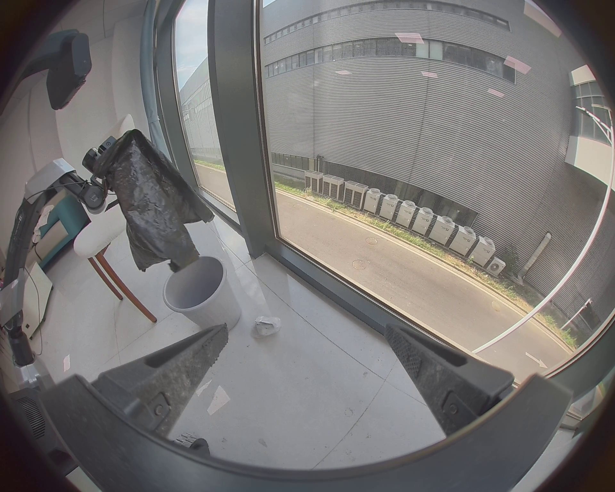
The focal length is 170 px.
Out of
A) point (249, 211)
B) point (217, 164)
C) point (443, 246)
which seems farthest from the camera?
point (217, 164)

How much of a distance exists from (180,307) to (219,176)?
0.97 m

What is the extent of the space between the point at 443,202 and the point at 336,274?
0.46 meters

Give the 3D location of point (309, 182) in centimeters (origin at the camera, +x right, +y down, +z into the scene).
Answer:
(1.5, -21.5, 54.4)

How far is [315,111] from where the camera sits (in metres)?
0.39

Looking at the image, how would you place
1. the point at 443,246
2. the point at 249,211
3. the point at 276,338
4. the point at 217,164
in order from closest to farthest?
the point at 443,246
the point at 276,338
the point at 249,211
the point at 217,164

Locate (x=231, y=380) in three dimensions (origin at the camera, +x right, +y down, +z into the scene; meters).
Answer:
(-0.238, 0.432, 0.420)

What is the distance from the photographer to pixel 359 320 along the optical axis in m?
0.57

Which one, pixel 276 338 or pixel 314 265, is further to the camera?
pixel 314 265

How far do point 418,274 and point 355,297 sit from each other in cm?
23.9

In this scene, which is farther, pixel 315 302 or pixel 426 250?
pixel 315 302

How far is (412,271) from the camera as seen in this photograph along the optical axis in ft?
1.43

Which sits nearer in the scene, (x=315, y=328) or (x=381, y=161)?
(x=381, y=161)

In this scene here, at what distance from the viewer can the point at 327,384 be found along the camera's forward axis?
1.361 ft

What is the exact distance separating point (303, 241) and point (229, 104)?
0.60 m

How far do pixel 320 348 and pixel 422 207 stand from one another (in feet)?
1.70

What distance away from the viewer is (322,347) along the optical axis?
0.51m

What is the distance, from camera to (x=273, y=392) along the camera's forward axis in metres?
0.40

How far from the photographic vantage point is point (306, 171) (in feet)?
1.74

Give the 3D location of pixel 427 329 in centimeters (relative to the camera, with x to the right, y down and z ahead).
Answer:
(42.0, 28.9, 45.7)

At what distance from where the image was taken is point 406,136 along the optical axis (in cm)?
28.8

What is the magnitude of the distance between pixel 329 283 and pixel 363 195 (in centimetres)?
35.2

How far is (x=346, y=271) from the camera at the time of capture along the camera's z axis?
0.64 metres
